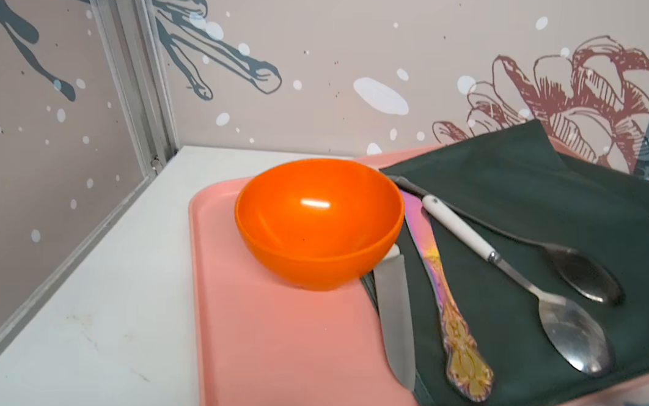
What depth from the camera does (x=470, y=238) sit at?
1.028ft

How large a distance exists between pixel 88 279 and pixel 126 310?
52mm

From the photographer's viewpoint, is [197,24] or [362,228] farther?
[197,24]

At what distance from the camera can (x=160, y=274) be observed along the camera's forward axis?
0.312m

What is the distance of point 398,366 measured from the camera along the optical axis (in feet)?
0.768

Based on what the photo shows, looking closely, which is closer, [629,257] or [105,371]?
[105,371]

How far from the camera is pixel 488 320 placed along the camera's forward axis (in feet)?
0.845

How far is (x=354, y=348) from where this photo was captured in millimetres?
250

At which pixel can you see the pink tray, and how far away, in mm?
(286, 383), 231 mm

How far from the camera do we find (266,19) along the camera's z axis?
1.443 feet

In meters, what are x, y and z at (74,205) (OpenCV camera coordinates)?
(-0.248, 0.004, 0.411)

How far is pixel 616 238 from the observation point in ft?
1.010

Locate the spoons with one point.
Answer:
[571,332]

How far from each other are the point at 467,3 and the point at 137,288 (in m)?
0.378

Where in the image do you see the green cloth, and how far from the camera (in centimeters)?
(571, 229), 31.8 centimeters

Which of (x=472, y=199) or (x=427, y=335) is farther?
(x=472, y=199)

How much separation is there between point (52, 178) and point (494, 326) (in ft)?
1.300

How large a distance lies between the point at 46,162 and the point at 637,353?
47.8cm

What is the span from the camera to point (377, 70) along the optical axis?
1.457 ft

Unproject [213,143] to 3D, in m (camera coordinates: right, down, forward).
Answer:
(-0.136, -0.066, 0.512)
